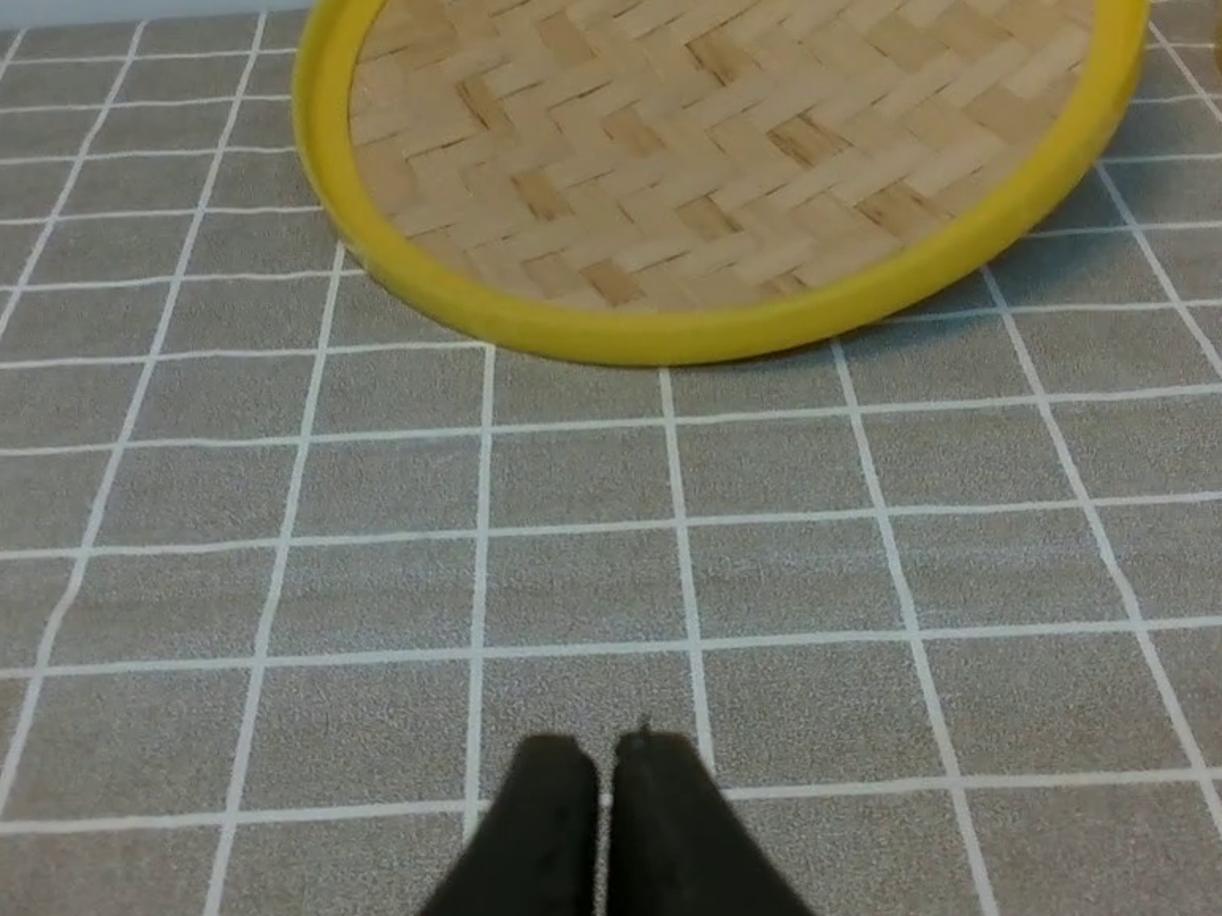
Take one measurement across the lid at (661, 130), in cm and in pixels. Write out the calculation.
Actual size: about 24.2 cm
Edges: (295, 130), (1115, 130)
Size in the image = 1115 - 295 = 820 px
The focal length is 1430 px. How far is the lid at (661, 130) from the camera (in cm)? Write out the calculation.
Distance = focal length * actual size / size in the image = 1430 * 24.2 / 820 = 42.2 cm
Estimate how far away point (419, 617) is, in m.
0.32
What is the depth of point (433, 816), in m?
0.28
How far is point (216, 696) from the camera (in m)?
0.30
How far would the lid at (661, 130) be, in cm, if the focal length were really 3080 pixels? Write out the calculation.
Distance = focal length * actual size / size in the image = 3080 * 24.2 / 820 = 90.9 cm
